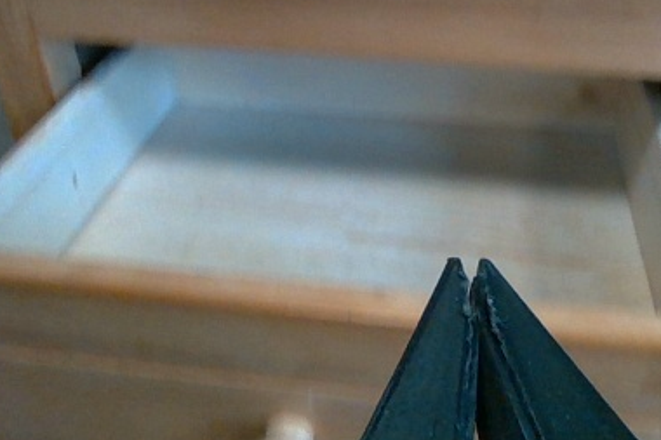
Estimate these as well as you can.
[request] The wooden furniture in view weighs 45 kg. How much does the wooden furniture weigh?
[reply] 45 kg
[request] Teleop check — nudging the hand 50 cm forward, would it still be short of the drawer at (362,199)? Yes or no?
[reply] No.
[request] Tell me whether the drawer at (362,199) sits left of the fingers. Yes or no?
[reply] Yes.
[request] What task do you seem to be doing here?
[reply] Opening or closing a drawer
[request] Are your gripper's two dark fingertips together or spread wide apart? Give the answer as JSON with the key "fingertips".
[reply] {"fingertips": "together"}
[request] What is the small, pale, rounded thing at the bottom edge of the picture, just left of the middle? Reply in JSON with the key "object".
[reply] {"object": "knob"}
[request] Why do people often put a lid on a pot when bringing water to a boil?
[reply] A lid traps heat and steam, so the water boils sooner.
